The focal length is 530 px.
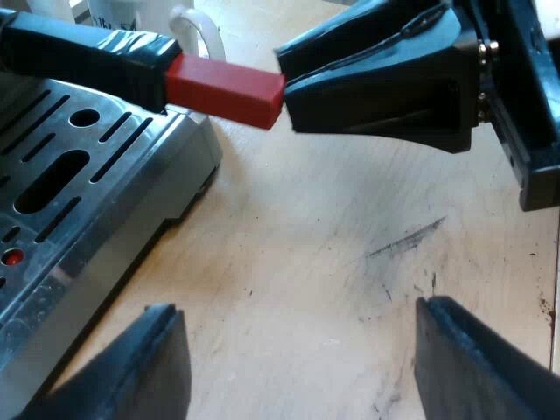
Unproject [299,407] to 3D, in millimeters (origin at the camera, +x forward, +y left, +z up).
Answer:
(279, -7, -96)

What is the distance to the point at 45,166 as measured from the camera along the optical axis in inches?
12.38

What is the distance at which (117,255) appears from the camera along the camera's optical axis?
11.62 inches

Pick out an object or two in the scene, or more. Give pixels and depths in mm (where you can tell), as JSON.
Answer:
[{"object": "mug", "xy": [141, 13]}, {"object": "espresso machine", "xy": [96, 202], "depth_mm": 295}, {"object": "handle", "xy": [87, 53], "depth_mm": 216}, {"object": "pale wooden table", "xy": [316, 254], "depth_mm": 349}]

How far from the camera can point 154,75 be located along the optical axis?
0.212m

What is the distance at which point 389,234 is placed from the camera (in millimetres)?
364

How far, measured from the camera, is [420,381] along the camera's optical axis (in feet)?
0.385

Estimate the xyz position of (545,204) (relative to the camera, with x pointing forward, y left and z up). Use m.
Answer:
(0.174, -0.084, 0.006)

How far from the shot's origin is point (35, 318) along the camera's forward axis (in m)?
0.251

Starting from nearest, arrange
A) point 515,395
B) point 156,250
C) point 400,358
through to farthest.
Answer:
point 515,395 → point 400,358 → point 156,250

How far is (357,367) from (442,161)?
0.195 meters

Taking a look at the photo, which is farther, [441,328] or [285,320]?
[285,320]

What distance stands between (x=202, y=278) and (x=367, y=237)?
0.114m

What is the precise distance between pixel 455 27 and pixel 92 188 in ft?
0.688

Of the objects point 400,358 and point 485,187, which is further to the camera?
point 485,187

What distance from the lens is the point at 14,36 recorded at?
0.217m

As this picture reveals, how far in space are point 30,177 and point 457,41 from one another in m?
0.243

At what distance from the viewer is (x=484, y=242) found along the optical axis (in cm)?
36.1
